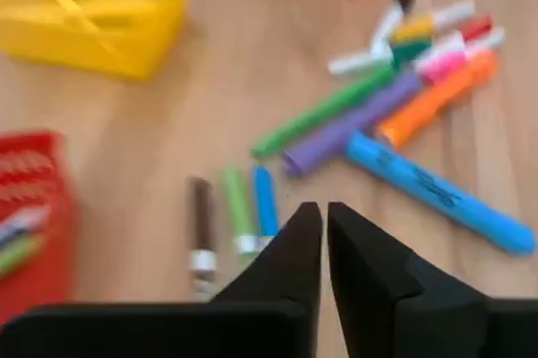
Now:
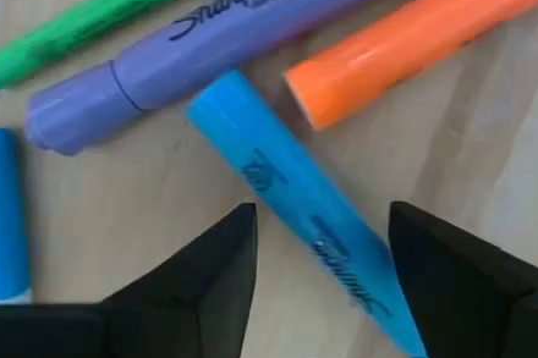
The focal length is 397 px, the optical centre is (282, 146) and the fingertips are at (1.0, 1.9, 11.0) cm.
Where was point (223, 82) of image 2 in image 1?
[357, 135]
